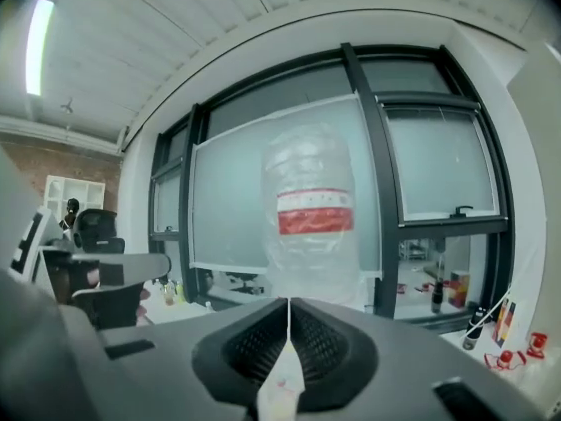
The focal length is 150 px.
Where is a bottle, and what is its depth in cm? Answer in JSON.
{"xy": [310, 245], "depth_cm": 31.7}
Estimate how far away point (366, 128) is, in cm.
77.5
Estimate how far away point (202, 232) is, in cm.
128.4
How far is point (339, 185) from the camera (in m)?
0.33
